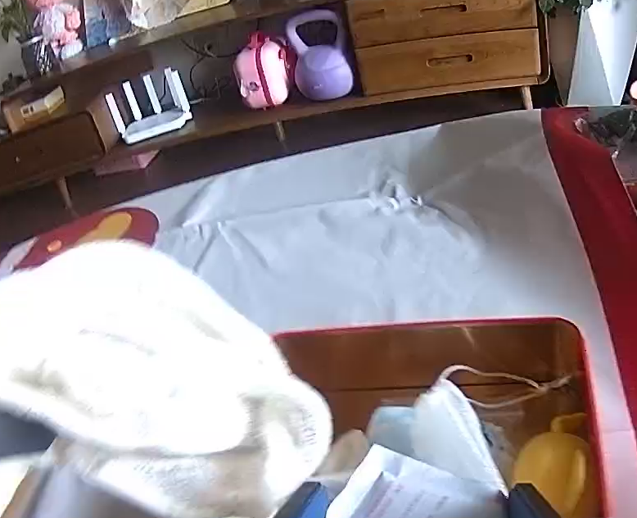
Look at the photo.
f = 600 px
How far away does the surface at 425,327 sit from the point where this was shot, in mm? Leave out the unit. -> 325
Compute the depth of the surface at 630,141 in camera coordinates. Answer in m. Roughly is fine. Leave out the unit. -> 0.44
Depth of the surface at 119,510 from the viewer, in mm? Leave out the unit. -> 348
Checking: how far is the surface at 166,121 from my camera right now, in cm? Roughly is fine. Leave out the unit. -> 191
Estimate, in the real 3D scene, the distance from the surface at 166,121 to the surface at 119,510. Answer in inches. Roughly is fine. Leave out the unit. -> 68
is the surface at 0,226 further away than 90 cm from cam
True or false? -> True
